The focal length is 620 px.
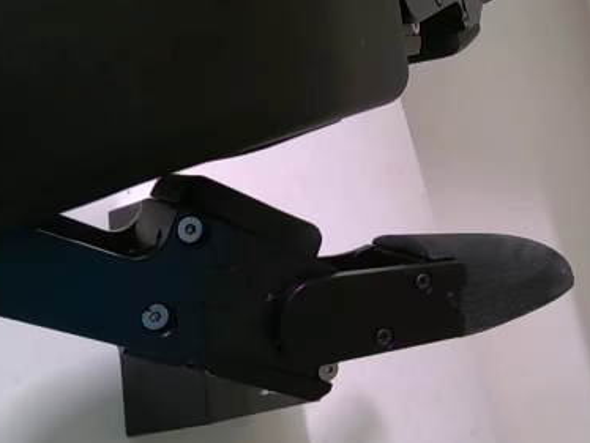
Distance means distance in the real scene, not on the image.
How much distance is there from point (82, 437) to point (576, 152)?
418 mm

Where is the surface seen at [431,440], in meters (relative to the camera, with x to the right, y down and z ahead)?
(0.093, 0.149, 0.410)

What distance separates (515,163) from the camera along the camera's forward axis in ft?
1.61

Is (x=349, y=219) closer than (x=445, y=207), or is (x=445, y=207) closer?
(x=349, y=219)

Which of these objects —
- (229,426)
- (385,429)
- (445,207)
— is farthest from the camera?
(445,207)

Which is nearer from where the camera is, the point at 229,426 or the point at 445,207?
the point at 229,426

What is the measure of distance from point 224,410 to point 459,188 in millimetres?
353

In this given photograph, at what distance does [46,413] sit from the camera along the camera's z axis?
191 mm

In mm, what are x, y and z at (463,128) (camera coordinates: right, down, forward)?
(140, -78, 507)

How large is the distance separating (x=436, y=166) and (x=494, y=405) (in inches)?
8.24

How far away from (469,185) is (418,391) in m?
0.18

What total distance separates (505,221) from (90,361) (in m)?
0.38

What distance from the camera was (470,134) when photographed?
1.655 ft

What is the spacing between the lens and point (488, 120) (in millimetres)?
499

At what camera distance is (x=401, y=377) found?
1.308 ft

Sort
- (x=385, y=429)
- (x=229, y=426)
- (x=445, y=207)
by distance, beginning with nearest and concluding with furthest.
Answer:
(x=229, y=426), (x=385, y=429), (x=445, y=207)

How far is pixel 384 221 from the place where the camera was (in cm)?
43.4

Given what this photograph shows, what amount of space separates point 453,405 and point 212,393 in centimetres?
30.6

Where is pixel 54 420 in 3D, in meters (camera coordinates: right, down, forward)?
(-0.072, 0.060, 0.192)

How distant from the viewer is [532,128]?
19.13 inches

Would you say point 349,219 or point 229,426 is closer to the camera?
point 229,426

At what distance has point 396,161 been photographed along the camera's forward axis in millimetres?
483

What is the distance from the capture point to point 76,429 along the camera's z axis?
198 millimetres
